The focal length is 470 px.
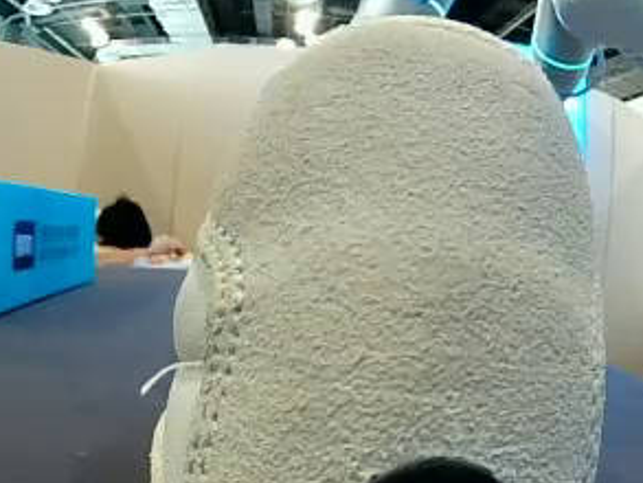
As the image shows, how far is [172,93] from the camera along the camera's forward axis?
2488 millimetres

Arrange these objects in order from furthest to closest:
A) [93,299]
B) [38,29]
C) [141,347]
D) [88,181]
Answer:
[38,29] > [88,181] > [93,299] > [141,347]

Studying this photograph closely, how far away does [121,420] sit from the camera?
0.21 metres

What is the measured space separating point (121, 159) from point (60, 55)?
0.81m

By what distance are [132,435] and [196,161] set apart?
7.868 ft

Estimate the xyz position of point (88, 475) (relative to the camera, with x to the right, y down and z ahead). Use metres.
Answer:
(-0.094, 0.088, 0.150)

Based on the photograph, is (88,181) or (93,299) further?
(88,181)

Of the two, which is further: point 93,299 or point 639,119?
point 639,119

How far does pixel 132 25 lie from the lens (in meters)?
5.05

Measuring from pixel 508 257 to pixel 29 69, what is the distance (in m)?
2.92

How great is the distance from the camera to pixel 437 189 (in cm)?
5.5

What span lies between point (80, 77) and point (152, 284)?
2437 millimetres

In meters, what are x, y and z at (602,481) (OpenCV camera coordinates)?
(0.132, 0.106, 0.165)

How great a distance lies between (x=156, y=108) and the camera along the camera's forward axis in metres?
2.50

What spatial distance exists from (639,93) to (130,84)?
3.81m

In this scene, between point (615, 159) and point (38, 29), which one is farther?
point (38, 29)

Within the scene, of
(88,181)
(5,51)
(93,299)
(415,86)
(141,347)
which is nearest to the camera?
(415,86)

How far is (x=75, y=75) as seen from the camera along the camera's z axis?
2.47 metres

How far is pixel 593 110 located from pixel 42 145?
314.6cm

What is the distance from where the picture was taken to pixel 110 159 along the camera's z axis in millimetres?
2533

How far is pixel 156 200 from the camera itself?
2.48 meters

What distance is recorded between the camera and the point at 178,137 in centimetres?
247.2

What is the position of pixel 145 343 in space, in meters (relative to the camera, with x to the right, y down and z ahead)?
(-0.147, 0.080, 0.359)
